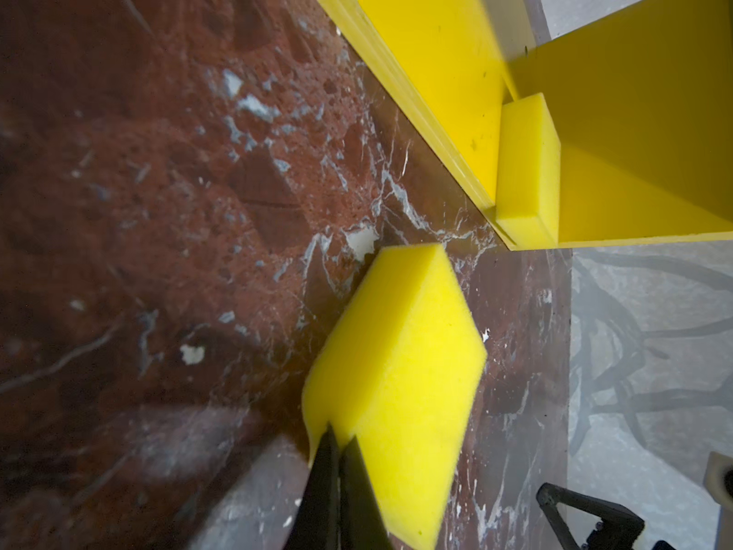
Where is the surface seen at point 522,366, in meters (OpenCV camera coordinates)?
(0.155, 0.086, 0.327)

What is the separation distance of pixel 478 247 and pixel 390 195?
0.115m

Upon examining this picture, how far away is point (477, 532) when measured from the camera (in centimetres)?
23.2

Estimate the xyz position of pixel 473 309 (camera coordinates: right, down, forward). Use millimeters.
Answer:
(76, 23, 229)

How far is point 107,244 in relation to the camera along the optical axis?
6.4cm

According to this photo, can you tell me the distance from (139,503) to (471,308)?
0.669 ft

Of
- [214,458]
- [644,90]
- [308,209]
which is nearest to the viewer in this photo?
[214,458]

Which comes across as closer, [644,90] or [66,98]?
[66,98]

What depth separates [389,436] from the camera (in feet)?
0.321

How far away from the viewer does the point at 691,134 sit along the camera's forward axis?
0.764 feet

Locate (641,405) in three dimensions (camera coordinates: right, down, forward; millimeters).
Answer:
(447, 200, 549)

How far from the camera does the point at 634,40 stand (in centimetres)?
27.2

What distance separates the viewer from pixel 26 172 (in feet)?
0.178

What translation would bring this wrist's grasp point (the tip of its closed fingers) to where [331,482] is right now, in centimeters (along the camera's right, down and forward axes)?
(0.1, -0.5, -2.3)

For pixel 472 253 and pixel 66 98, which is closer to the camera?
pixel 66 98

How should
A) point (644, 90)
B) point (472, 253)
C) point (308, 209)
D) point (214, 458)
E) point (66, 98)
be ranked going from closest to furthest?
1. point (66, 98)
2. point (214, 458)
3. point (308, 209)
4. point (472, 253)
5. point (644, 90)

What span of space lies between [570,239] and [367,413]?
0.793ft

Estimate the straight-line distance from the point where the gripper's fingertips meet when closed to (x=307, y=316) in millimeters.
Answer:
41

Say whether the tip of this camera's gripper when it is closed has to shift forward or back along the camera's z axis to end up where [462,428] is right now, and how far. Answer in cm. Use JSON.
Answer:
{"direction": "forward", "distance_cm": 4.1}

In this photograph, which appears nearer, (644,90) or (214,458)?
(214,458)

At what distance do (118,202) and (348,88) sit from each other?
0.097 m

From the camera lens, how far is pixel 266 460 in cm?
9.6

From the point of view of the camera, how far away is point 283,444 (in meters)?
0.101

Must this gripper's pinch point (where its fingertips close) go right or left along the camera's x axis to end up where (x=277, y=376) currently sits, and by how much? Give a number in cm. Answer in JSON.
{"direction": "left", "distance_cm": 2.0}

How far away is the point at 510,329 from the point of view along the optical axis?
0.976 ft

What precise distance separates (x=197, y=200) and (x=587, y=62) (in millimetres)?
354

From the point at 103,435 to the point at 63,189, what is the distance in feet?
0.165
